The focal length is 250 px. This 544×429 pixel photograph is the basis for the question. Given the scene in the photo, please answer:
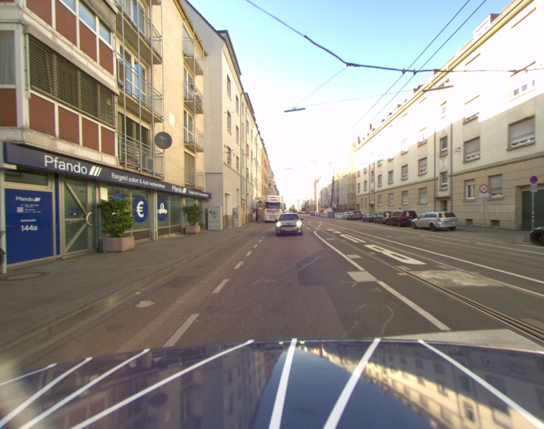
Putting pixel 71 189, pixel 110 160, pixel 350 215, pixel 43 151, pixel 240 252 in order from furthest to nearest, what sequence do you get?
pixel 350 215, pixel 240 252, pixel 110 160, pixel 71 189, pixel 43 151

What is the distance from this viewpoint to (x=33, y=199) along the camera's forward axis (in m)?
7.00

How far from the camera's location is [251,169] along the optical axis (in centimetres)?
3522

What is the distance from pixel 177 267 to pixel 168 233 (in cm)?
752

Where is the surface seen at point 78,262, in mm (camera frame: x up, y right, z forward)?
(-1460, -5774, 8034)

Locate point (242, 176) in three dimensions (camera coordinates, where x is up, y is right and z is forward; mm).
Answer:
(4266, -3098, 28017)

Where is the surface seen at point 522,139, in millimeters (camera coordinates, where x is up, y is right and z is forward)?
(4861, 16134, 14307)

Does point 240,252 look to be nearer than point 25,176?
No

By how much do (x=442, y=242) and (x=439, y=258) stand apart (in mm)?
4784

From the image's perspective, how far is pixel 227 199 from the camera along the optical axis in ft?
75.8

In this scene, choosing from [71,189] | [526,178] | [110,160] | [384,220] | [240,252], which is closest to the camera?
[71,189]

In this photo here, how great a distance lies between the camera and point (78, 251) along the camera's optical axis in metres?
8.65

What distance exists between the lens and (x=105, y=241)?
367 inches

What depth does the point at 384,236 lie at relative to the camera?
14.3 meters

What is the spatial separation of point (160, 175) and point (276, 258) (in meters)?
7.26

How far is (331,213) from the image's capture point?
192ft

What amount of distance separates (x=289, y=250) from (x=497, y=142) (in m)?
17.5

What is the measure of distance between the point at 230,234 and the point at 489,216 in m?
18.8

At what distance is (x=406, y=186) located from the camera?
95.6 feet

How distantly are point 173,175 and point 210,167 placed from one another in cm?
558

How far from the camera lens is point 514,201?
1461 centimetres

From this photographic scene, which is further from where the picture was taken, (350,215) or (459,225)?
(350,215)
